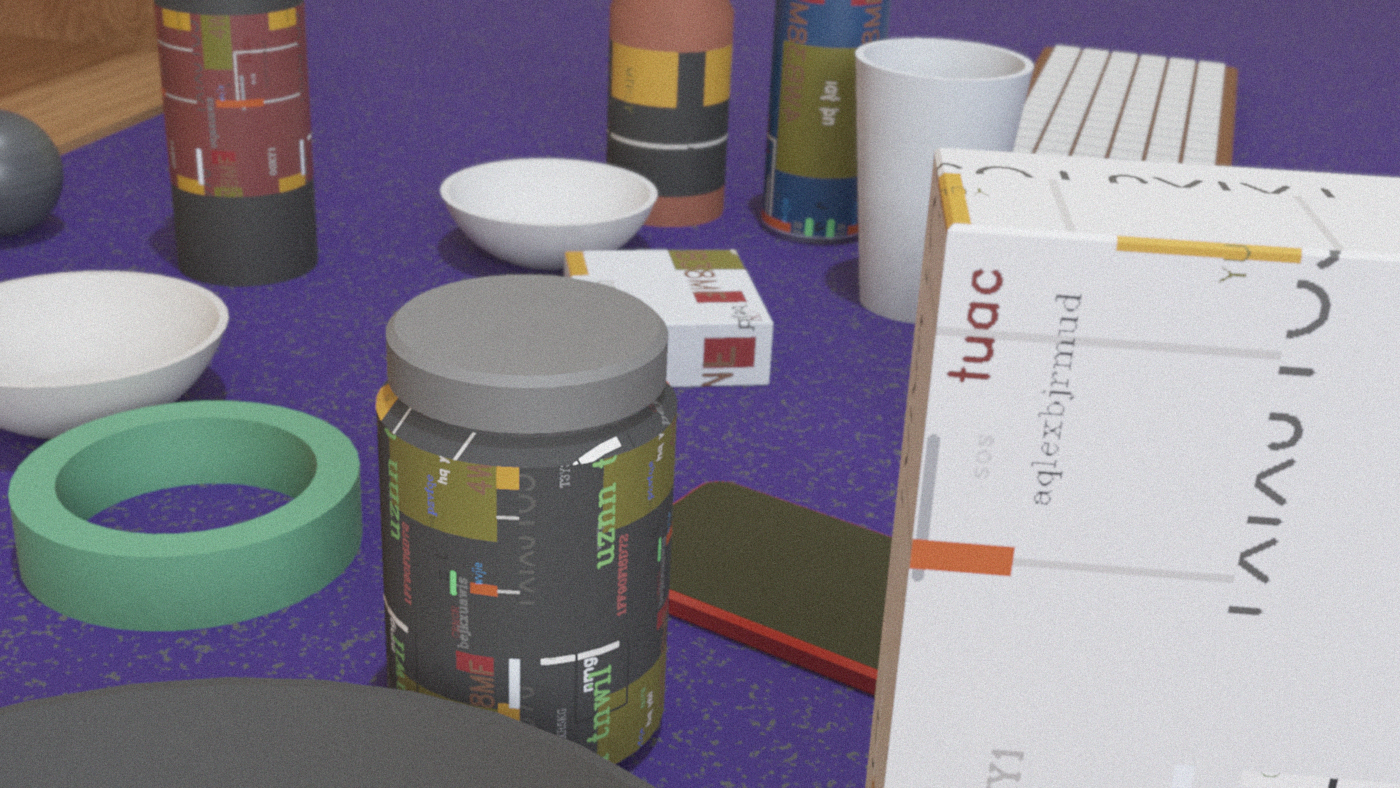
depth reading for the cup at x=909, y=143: 66.0 cm
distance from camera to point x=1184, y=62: 109.7 cm
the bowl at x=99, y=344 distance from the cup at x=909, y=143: 32.2 cm
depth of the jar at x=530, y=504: 36.6 cm
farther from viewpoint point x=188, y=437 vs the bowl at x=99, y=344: The bowl at x=99, y=344
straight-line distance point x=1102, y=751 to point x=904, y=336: 42.6 cm
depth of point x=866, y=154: 67.9 cm
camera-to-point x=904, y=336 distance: 68.4 cm
